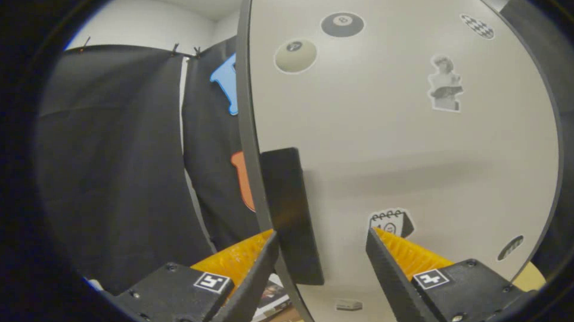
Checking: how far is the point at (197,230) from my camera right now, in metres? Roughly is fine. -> 0.89 metres
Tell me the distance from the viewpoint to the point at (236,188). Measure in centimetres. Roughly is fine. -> 87 centimetres
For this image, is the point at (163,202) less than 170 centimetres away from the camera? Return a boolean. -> true
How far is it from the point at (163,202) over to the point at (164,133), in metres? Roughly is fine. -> 0.39 metres
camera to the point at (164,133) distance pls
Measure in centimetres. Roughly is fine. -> 85 centimetres
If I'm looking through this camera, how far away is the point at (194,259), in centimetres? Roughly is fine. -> 80 centimetres
